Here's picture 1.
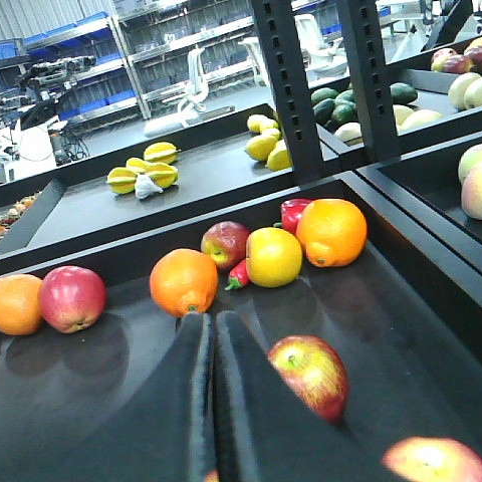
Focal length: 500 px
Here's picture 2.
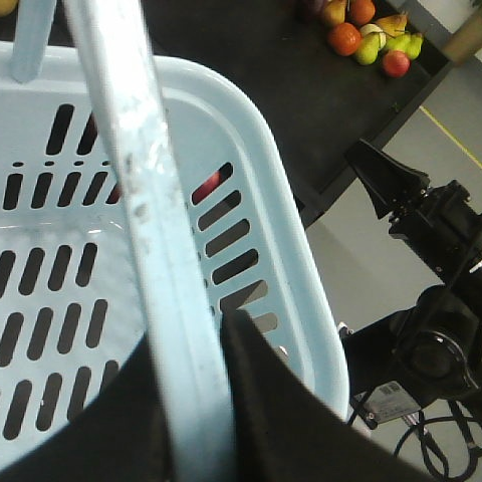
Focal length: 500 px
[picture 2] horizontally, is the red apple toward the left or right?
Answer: Right.
